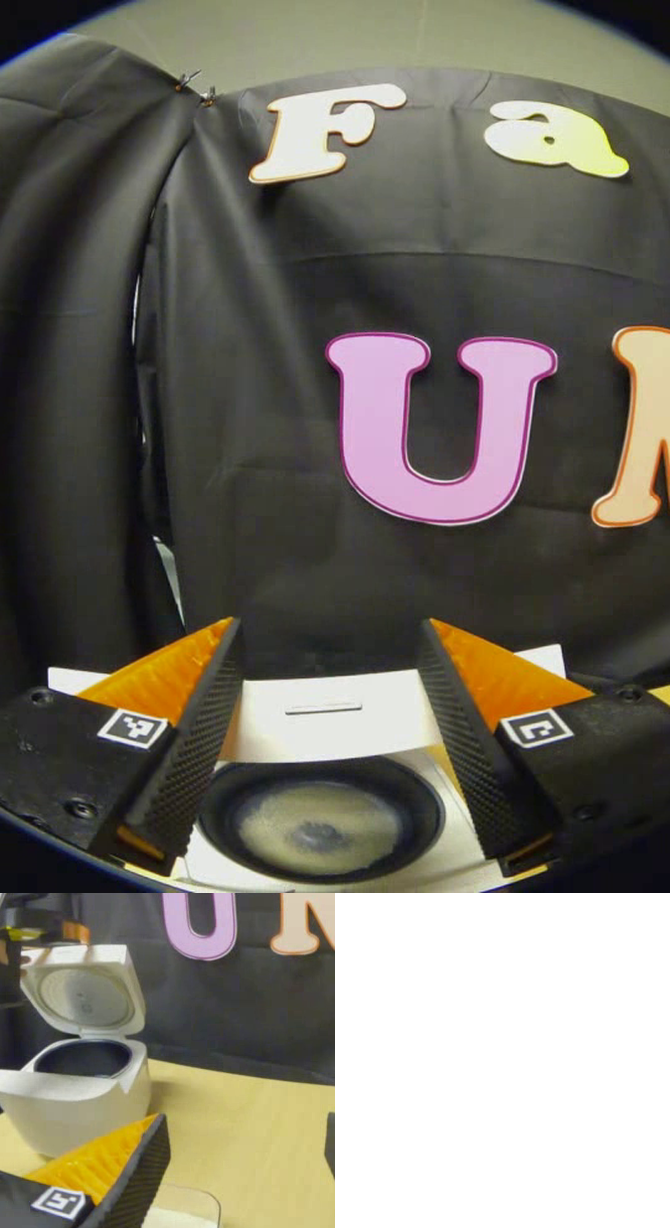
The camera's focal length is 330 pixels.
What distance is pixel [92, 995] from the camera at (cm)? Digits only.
66.3
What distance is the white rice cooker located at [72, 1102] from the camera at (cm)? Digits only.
46.1
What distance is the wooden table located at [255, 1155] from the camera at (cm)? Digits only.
53.7
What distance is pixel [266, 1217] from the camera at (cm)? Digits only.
41.0
